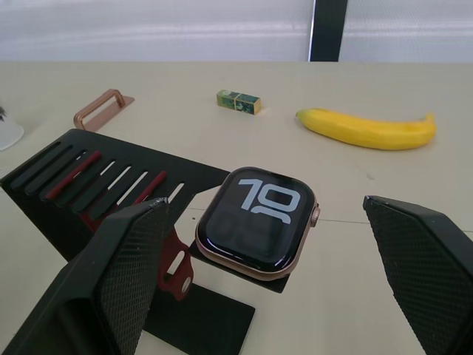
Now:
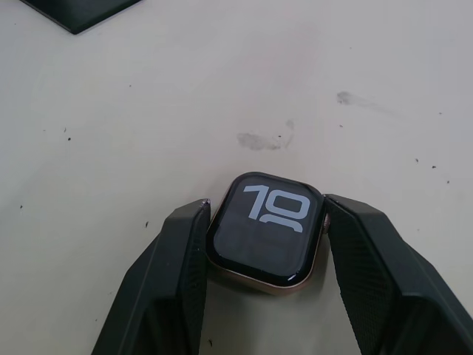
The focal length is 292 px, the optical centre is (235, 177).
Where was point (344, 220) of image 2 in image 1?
on the gripper
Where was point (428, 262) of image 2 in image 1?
on the gripper
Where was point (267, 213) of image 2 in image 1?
moved
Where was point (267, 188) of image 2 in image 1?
moved
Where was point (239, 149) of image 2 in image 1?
out of view
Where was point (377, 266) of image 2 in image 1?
on the gripper
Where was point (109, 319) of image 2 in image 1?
on the gripper
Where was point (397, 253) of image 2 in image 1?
on the gripper
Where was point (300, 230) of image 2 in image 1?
moved
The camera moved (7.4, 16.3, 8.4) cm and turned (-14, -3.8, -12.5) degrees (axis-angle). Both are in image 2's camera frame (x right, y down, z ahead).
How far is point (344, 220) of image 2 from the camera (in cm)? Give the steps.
Match in image 1: it moves with the camera, so can't triangulate
Depth ≈ 8.4 cm
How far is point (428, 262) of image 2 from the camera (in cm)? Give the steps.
Match in image 1: it moves with the camera, so can't triangulate
Depth ≈ 6.3 cm
